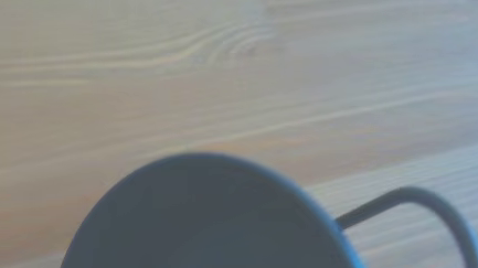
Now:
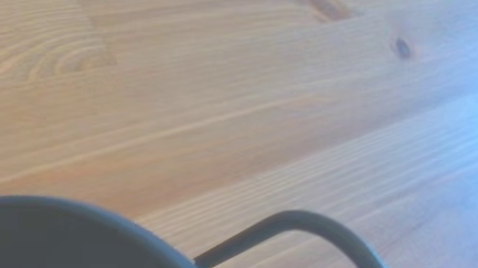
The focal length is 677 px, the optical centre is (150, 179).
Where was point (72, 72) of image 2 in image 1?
[245, 57]
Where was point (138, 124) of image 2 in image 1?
[299, 107]
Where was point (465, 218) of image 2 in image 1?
out of view
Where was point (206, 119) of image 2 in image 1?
[363, 107]
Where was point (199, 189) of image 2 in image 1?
[347, 170]
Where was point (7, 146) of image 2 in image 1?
[185, 119]
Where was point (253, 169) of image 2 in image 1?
[402, 156]
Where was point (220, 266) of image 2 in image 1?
[358, 240]
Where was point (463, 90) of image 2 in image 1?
out of view
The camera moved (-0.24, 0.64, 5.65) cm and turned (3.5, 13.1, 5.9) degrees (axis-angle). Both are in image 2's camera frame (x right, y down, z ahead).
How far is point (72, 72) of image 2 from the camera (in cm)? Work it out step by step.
Match in image 1: (245, 57)
Lens distortion: small
Without the rotation = (245, 57) rotated by (-3.5, -13.1, -5.9) degrees = (79, 99)
Disparity in y = 99 - 72 = 27 px
Pixels from centre = 99 - 179 = -80 px
Depth = (focal length × move down - pixels from centre × move ahead) / disparity = (677 × 0.64 - (-80) × 5.65) / 27 = (433.28 - (-452)) / 27 = 885.28 / 27 = 32.8 cm
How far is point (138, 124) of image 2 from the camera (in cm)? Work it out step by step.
Match in image 1: (299, 107)
Lens distortion: small
Without the rotation = (299, 107) rotated by (-3.5, -13.1, -5.9) degrees = (136, 143)
Disparity in y = 143 - 124 = 19 px
Pixels from centre = 143 - 179 = -36 px
Depth = (focal length × move down - pixels from centre × move ahead) / disparity = (677 × 0.64 - (-36) × 5.65) / 19 = (433.28 - (-203.4)) / 19 = 636.68 / 19 = 33.5 cm
